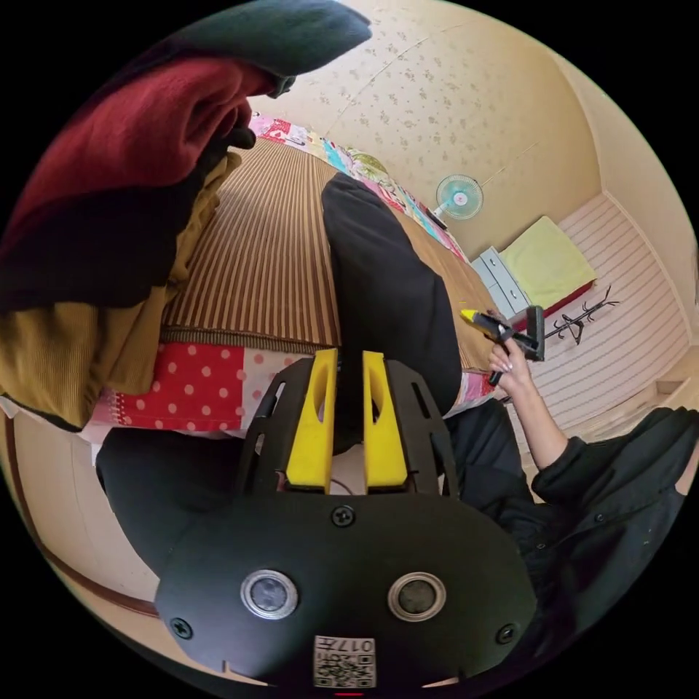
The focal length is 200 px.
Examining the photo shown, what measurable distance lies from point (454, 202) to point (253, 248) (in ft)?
6.145

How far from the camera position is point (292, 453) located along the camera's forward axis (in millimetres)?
67

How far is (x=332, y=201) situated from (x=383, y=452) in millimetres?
547

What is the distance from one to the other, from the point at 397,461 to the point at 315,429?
0.109 feet

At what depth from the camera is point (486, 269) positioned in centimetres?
210.6

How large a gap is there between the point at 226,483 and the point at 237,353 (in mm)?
128

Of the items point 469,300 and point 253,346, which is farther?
point 469,300

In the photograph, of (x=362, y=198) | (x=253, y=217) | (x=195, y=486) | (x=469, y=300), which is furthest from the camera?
(x=469, y=300)

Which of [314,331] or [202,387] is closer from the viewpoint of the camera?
[202,387]

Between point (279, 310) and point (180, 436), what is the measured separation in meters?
0.174

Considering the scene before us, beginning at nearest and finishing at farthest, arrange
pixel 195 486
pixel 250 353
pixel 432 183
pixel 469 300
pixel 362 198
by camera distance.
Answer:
pixel 195 486 → pixel 250 353 → pixel 362 198 → pixel 469 300 → pixel 432 183

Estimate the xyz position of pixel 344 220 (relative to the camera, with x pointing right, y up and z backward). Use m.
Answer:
(-0.015, 0.284, -0.372)

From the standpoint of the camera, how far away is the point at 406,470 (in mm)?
63

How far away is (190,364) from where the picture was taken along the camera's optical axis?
0.154 m

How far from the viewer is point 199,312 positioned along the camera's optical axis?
17.0 cm

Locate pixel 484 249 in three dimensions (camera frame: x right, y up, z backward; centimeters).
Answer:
(171.1, 139.5, -210.1)

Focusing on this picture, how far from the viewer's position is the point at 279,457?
0.065 m

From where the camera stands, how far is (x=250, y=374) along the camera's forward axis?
18.7cm

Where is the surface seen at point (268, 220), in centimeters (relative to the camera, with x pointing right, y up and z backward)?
(-14.1, 23.1, -28.2)

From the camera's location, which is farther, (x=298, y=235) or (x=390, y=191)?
(x=390, y=191)

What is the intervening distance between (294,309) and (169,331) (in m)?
0.143

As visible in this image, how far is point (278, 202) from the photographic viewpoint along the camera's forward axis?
322 millimetres

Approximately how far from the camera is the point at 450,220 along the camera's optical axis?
173.6 centimetres
